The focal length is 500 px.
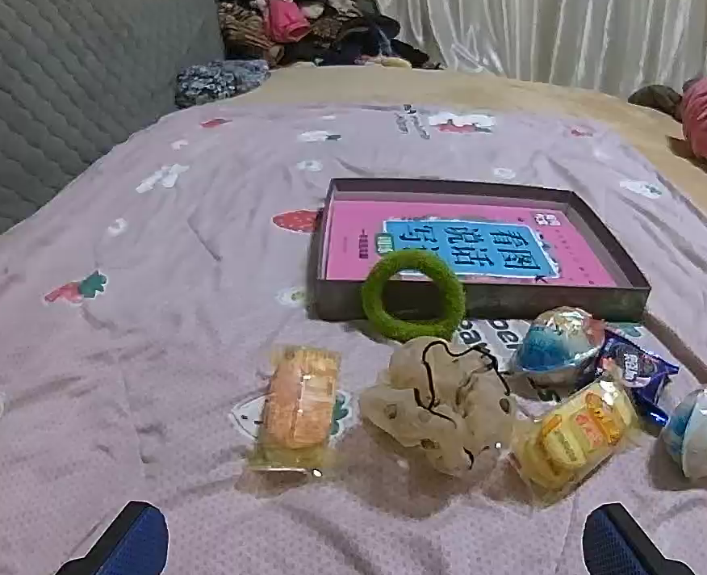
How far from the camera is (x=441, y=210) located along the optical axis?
57.5cm

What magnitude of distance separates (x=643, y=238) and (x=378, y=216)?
0.329 metres

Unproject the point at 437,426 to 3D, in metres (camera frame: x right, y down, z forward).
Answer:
(0.040, 0.067, 0.231)

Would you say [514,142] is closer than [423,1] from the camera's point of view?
Yes

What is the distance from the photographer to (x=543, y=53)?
2.447 metres

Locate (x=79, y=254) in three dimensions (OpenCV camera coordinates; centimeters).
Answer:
(-29.4, -4.4, 48.0)

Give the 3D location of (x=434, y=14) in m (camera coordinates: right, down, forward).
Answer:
(0.394, -1.440, 2.299)

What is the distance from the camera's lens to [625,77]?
2513mm

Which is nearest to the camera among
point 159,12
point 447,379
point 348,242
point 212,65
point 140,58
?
point 447,379

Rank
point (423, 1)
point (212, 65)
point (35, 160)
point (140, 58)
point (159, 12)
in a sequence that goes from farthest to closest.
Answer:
point (423, 1), point (212, 65), point (159, 12), point (140, 58), point (35, 160)

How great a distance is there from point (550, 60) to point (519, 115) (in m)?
1.852

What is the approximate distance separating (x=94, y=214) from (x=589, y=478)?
1.971ft

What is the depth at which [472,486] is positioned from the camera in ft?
0.830

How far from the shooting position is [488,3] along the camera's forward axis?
89.83 inches

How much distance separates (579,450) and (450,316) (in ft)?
0.522

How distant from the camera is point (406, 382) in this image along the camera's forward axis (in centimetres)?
27.0

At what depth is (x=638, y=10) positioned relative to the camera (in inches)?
89.79

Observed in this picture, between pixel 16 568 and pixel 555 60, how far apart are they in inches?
118.36

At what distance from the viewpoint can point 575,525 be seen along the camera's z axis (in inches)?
8.78

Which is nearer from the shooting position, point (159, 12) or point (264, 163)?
point (264, 163)

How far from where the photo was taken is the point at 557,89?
1512 millimetres

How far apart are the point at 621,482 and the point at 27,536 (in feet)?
1.139

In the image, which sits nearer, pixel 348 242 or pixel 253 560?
pixel 253 560
